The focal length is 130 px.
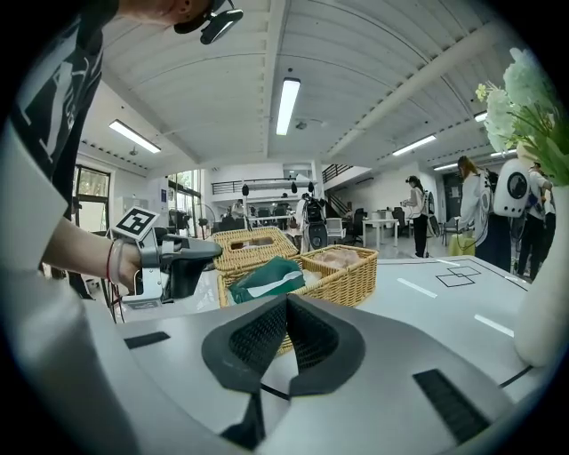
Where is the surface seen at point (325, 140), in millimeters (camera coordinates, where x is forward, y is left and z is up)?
(3095, -1027, 2310)

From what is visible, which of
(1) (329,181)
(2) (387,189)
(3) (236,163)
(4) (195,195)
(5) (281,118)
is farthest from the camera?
(4) (195,195)

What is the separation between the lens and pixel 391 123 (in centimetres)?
206.0

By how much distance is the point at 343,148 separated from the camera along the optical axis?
10.569 ft

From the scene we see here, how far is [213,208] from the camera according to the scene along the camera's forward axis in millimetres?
6444

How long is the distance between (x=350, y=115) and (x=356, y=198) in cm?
385.5

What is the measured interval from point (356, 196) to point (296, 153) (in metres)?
3.305

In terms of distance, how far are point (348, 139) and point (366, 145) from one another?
870 mm

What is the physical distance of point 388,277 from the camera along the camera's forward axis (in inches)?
12.29

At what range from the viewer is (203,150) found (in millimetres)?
2948

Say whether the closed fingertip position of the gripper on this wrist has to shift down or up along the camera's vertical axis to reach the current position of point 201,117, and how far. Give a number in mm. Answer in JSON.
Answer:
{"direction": "up", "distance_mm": 2104}

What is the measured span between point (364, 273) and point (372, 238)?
5.088 m

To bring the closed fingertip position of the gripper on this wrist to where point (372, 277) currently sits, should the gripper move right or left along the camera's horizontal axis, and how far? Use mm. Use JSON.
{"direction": "right", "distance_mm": 195}

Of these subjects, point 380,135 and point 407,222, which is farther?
point 407,222

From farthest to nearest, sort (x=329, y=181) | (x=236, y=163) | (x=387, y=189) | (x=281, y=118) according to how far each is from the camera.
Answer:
(x=329, y=181) > (x=387, y=189) > (x=236, y=163) > (x=281, y=118)

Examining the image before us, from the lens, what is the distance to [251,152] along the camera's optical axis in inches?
138.00

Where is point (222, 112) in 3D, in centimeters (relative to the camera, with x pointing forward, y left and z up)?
(182.0, 115.1, 208.3)

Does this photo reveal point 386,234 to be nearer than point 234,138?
No

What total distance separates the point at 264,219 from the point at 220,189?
4.641 metres

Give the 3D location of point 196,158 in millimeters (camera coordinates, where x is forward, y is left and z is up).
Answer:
(3108, 2564, 1970)

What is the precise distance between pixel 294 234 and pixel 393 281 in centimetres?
235.9

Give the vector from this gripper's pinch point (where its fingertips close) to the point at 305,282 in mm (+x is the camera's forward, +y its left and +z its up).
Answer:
(118, -39, -42)

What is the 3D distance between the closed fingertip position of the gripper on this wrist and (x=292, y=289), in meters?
0.092

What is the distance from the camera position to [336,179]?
5.454 meters

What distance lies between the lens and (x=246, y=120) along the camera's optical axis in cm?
216.0

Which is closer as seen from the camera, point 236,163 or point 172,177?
point 236,163

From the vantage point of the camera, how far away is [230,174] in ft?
20.146
